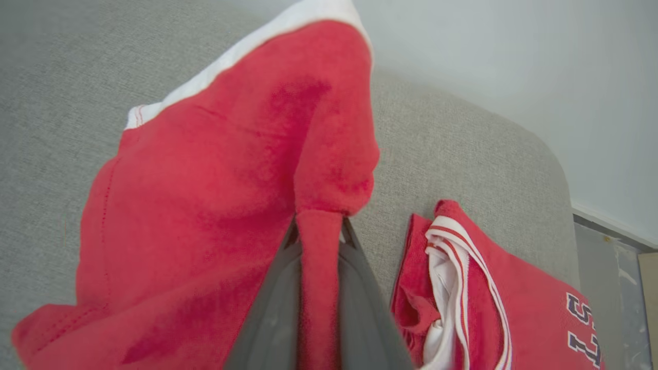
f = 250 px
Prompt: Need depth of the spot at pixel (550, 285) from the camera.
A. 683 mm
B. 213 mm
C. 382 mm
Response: B.

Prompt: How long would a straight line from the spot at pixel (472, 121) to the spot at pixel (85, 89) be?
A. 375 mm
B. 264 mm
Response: A.

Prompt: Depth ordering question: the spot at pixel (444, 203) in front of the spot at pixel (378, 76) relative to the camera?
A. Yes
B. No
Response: A.

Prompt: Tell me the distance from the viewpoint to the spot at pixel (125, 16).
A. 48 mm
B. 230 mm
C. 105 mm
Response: B.

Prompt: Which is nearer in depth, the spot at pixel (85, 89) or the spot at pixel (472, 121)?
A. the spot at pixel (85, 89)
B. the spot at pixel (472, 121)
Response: A.

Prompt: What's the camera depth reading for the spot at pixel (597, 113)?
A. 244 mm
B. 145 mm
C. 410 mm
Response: C.

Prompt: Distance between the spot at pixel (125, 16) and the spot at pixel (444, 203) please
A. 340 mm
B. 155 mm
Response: A.

